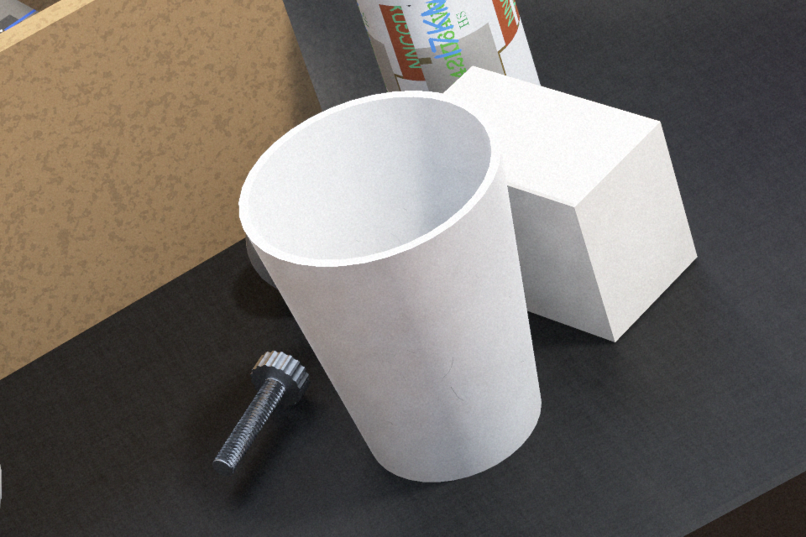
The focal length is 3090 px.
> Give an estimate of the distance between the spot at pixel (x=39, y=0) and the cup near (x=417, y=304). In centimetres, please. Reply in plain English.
Around 39.9 centimeters, point to point.
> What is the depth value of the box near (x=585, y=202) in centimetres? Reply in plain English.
99.7 centimeters.
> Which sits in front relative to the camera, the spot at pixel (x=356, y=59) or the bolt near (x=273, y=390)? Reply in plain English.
The bolt near (x=273, y=390).
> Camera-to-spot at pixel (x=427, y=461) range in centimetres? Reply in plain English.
Around 99.5 centimeters.
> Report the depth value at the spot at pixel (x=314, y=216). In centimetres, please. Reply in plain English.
Around 100.0 centimeters.
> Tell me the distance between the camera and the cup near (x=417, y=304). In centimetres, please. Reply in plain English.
Maybe 94.2 centimeters.
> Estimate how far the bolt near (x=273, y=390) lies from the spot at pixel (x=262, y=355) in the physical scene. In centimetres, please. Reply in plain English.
About 1.5 centimeters, straight-line.
